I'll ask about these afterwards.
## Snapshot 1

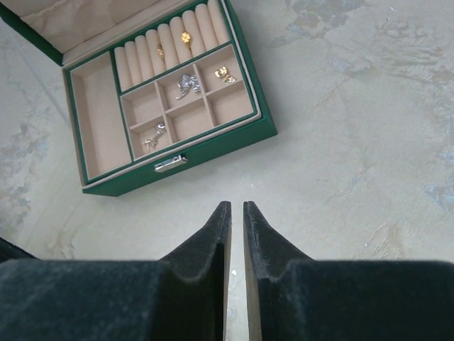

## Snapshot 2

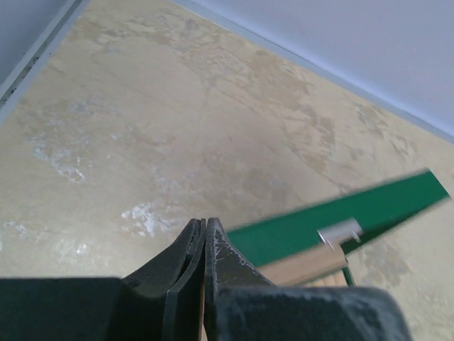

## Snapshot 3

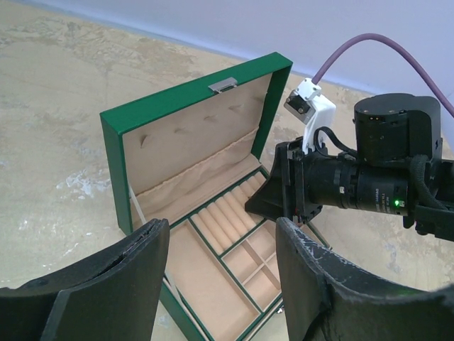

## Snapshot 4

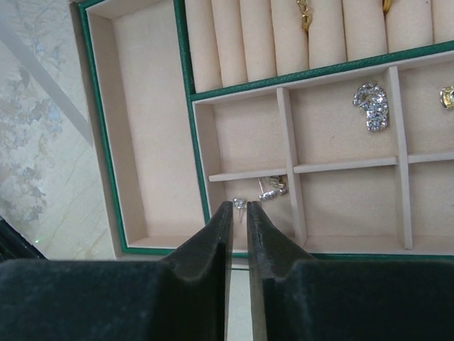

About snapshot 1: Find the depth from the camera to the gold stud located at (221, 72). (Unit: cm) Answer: 33.9
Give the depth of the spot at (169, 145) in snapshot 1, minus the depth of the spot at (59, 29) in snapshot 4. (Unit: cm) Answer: 6.7
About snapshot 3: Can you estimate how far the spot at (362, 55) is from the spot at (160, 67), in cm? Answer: 48.9
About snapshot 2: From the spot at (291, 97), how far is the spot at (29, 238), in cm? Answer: 42.7
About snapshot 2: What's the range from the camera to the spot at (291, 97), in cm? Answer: 51.3
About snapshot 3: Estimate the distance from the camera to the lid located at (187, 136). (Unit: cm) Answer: 33.2
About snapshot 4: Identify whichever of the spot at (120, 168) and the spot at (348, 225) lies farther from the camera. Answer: spot at (120, 168)
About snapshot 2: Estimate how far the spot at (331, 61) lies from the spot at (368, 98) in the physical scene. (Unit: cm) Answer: 9.6
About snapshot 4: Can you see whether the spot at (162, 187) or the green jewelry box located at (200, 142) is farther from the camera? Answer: spot at (162, 187)
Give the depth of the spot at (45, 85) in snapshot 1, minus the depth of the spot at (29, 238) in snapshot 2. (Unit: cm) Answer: 13.8
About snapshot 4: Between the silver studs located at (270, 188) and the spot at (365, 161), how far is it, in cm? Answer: 5.2
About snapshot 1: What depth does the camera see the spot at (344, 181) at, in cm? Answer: 32.1
